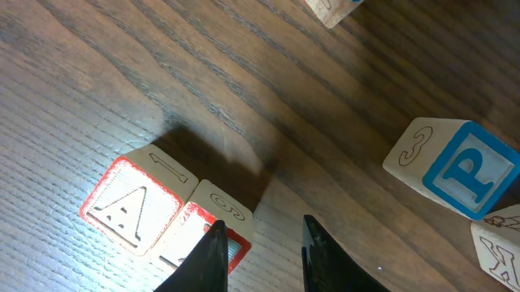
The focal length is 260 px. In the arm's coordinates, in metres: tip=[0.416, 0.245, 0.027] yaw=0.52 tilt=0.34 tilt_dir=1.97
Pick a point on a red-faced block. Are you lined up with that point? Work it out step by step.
Red-faced block: at (210, 206)
Spot straight below the gripper: (255, 217)
Gap right in the image ≈ -0.018 m
Gap up in the image ≈ 0.009 m
Image right, in the arm's axes = (cos(yaw), sin(yaw)) = (cos(0.52), sin(0.52)) = (0.868, 0.497)
Image up, in the arm's axes = (-sin(yaw), cos(yaw)) = (-0.497, 0.868)
Move = gap right × image right + gap up × image up = -0.018 × (0.868, 0.497) + 0.009 × (-0.497, 0.868) = (-0.020, -0.001) m
Goal = tip + move = (0.416, 0.245) + (-0.020, -0.001) = (0.396, 0.244) m
Length of the move = √((-0.020)² + (-0.001)²) = 0.02002 m
Lined up (within 0.02 m)? 0.02002 ≥ 0.02, so no
